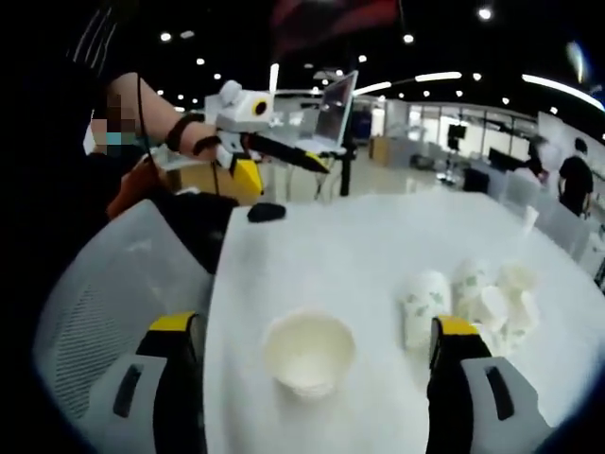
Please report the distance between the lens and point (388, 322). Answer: 23.7 cm
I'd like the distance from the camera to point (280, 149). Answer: 30.5 cm
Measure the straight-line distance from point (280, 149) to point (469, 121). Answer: 561.0 cm
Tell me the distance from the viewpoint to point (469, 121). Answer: 331.1 cm
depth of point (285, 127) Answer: 497.2 cm
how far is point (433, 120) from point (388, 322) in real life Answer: 558.6 cm
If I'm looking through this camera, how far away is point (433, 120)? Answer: 391.9 cm
